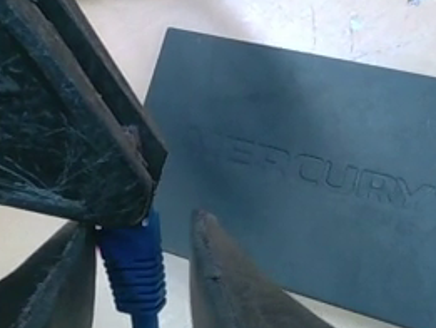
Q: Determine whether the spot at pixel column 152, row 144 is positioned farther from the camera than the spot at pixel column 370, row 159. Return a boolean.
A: False
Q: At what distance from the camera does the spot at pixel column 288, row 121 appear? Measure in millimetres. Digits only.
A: 284
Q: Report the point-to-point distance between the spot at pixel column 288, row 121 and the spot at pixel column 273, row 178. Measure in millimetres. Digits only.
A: 25
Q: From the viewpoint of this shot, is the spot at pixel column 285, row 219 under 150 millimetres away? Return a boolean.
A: False
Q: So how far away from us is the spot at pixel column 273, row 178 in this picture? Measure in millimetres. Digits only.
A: 282
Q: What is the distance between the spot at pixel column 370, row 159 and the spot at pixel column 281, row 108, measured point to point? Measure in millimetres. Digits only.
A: 43
